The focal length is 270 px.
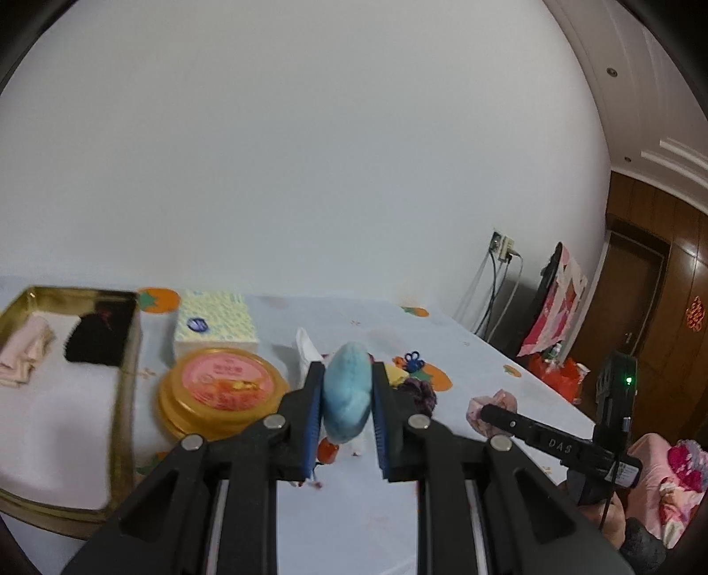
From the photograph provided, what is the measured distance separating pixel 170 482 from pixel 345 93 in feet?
1.832

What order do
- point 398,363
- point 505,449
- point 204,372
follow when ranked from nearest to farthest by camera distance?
point 505,449 → point 204,372 → point 398,363

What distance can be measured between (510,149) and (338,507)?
985 millimetres

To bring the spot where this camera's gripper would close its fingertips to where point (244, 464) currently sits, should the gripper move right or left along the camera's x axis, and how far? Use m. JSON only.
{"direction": "left", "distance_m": 0.026}

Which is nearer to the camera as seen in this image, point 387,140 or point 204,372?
point 204,372

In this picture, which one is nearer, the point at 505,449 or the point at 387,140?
the point at 505,449

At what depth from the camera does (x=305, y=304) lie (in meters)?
0.536

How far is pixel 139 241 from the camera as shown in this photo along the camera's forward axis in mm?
353

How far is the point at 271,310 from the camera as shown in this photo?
467 millimetres

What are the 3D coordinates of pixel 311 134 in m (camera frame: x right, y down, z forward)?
(-0.061, -0.300, 0.410)

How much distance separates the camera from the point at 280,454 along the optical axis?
7.0 cm

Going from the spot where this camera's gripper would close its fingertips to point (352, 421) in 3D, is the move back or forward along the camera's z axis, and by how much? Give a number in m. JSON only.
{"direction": "back", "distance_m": 0.039}

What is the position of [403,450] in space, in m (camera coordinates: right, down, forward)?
(0.017, 0.043, 0.070)

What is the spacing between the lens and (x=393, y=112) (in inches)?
17.67

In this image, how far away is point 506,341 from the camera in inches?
44.59

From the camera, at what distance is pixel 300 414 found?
0.274ft

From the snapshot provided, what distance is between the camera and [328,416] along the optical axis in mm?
94

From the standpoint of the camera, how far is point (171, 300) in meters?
0.374

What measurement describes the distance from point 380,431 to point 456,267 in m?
0.762

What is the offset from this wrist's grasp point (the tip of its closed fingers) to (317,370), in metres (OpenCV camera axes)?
(-0.011, -0.007, -0.021)

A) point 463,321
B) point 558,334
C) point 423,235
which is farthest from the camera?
point 558,334

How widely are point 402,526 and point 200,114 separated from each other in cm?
57.4

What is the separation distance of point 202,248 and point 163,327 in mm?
169

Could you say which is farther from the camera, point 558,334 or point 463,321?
point 558,334

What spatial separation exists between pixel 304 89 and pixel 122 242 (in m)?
0.410

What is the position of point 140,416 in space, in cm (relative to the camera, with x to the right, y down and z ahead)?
(-18.1, 10.0, 17.2)

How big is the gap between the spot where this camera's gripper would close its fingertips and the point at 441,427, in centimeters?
6.3
